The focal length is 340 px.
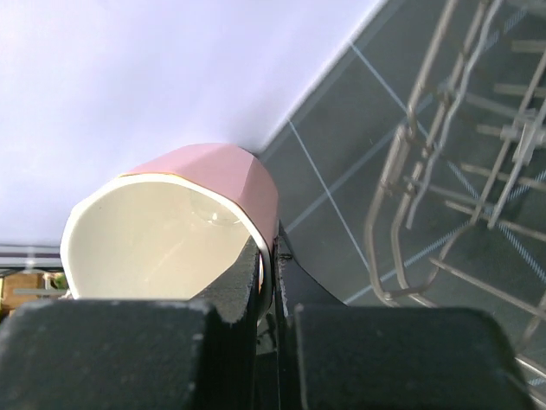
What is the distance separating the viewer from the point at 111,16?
31.0cm

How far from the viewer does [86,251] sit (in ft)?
0.468

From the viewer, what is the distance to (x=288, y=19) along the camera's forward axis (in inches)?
14.34

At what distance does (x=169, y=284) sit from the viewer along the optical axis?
0.172m

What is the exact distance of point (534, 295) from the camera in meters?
0.215

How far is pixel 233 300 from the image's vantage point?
0.082 meters

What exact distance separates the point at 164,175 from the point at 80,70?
0.303 meters

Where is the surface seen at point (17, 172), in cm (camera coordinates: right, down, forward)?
(-31.5, -4.0, 41.4)

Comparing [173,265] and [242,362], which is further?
[173,265]

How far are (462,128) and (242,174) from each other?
0.197m

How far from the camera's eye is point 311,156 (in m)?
0.378

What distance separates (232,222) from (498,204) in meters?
0.176

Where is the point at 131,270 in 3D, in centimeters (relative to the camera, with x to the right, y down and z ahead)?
(-6.8, 3.1, 16.1)

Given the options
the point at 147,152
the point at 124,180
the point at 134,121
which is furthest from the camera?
the point at 147,152

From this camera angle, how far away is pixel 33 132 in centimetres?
37.9

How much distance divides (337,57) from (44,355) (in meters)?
0.387

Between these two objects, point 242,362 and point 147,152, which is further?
point 147,152

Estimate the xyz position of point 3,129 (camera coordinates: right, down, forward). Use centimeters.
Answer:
(-29.3, -8.2, 36.5)

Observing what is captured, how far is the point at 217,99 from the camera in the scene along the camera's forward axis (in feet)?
1.389

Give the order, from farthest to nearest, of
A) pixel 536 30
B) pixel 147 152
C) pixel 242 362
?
pixel 147 152
pixel 536 30
pixel 242 362

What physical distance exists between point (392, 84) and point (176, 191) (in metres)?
0.233

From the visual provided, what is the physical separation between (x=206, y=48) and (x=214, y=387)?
37.6 centimetres

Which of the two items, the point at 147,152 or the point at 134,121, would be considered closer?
the point at 134,121
